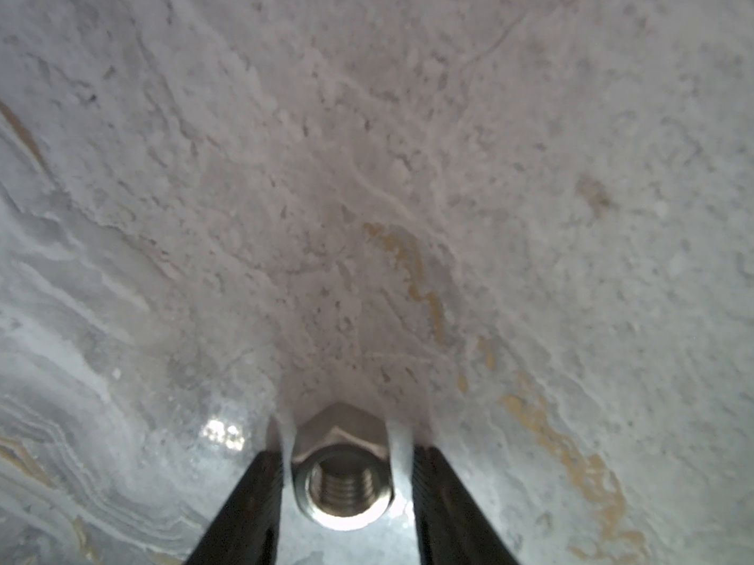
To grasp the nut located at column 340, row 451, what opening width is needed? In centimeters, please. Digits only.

2.4

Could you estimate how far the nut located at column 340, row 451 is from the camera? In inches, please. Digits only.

3.5

